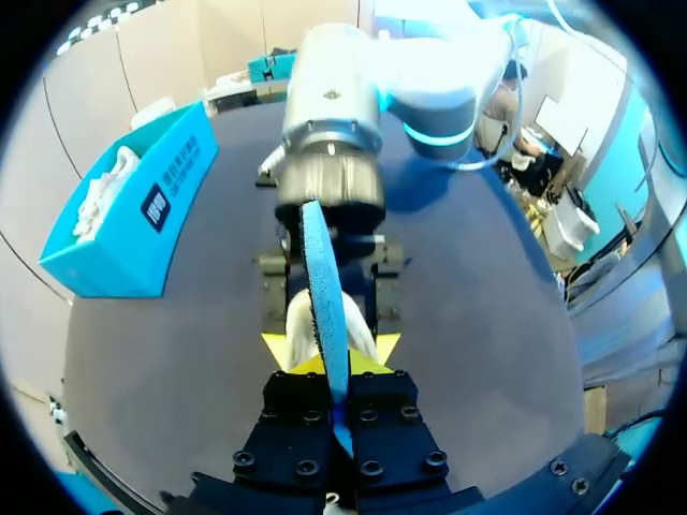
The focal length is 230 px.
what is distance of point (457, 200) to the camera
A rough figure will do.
Roughly 35 centimeters.
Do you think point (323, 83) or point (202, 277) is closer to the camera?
Point (323, 83).
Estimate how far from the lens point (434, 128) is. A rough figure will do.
Roughly 20 centimeters.
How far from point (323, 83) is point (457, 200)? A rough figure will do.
Roughly 30 centimeters.
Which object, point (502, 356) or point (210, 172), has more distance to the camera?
Point (210, 172).
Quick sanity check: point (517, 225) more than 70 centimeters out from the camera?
No.
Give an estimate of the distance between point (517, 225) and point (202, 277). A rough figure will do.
Roughly 53 centimeters.
